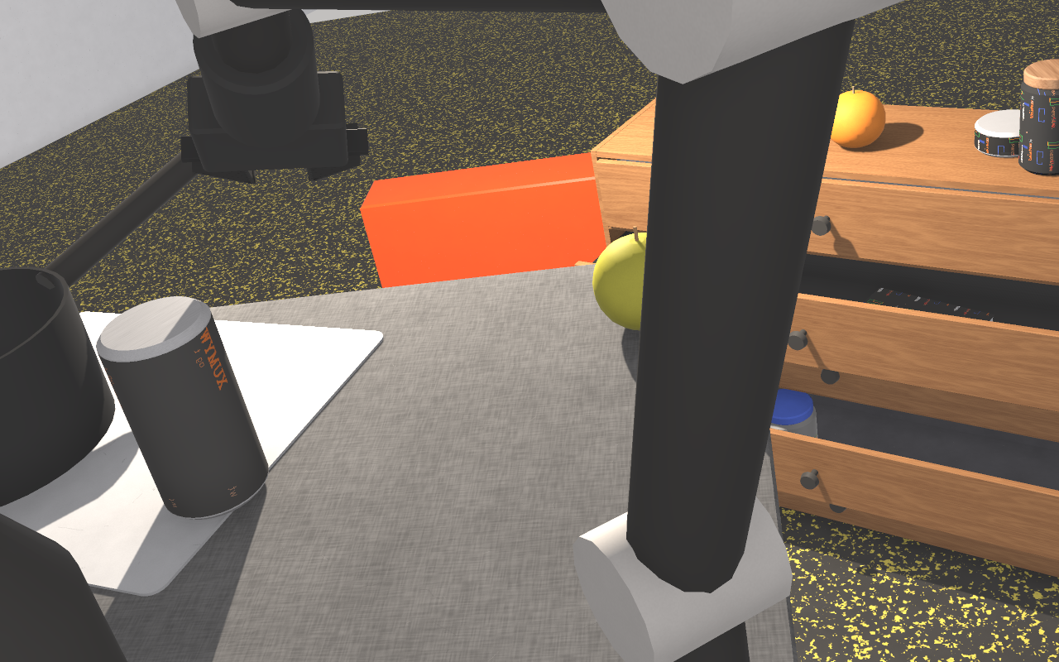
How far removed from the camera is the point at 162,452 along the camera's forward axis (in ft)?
2.216

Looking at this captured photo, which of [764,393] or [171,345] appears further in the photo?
[171,345]

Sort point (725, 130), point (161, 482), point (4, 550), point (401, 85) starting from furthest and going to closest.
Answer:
point (401, 85) → point (161, 482) → point (4, 550) → point (725, 130)

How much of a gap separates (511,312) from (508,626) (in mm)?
314

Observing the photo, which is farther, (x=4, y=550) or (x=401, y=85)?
(x=401, y=85)

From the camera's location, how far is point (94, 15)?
4543mm

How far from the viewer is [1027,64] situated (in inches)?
134.00

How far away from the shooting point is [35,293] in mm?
849

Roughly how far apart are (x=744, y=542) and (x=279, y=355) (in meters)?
0.540

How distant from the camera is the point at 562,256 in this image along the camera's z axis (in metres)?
2.270

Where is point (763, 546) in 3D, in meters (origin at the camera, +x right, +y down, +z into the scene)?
(0.079, 0.073, 0.398)

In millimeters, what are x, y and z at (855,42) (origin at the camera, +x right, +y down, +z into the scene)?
(1058, -937, 3812)

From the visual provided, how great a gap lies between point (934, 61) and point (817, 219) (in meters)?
2.216

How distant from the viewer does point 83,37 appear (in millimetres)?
4520

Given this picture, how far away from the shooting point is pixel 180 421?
0.665 meters

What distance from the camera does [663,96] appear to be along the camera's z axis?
0.258 meters

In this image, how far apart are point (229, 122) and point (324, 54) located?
436.0cm

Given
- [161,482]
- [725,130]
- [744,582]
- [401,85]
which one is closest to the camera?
[725,130]

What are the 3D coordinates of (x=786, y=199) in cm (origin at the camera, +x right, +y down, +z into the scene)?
(5.8, -3.0, 26.4)

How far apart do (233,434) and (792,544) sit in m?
1.384

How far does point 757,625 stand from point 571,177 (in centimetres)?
169.3

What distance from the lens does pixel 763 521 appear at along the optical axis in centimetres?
40.0
